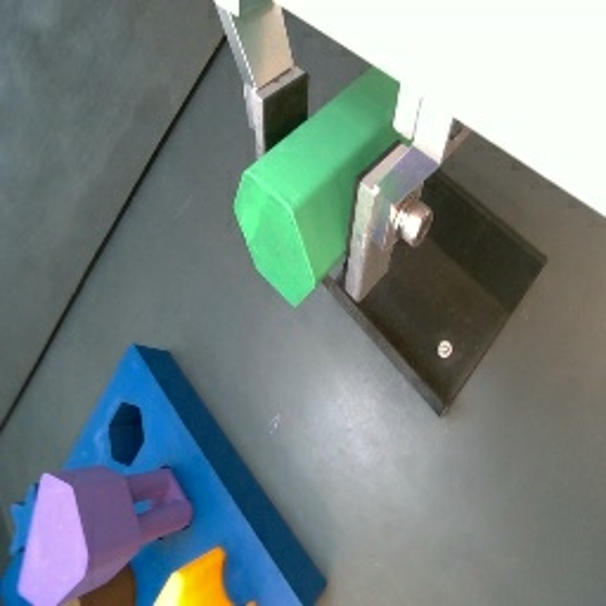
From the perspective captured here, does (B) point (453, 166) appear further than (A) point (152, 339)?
No

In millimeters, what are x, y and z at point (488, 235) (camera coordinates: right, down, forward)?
(137, -37, 262)

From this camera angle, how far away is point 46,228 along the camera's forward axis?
41.9 cm

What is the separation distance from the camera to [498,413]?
10.64 inches

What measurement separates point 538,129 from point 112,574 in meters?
0.273

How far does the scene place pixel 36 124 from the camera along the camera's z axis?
39.1cm

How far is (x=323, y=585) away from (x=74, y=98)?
0.434 metres

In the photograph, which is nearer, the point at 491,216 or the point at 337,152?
the point at 337,152

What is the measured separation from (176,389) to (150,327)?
0.086 meters

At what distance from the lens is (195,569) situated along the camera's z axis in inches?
9.86

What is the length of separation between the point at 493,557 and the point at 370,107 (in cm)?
24.9

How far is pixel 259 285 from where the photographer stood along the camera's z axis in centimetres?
36.1

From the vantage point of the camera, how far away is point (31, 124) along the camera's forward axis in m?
0.390

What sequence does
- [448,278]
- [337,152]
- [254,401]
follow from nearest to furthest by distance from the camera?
[337,152] < [448,278] < [254,401]

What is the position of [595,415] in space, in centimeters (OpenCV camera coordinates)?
(20.4, 5.6, 24.9)

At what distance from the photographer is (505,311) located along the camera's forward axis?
0.273 m

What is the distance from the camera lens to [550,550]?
0.247 m

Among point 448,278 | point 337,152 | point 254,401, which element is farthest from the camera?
point 254,401

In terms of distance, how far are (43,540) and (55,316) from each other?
28.8 cm

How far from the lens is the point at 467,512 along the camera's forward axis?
268mm

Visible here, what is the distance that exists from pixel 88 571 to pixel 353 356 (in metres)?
0.214

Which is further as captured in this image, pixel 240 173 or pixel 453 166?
pixel 240 173

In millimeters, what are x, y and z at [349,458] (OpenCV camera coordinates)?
(44, 94, 306)
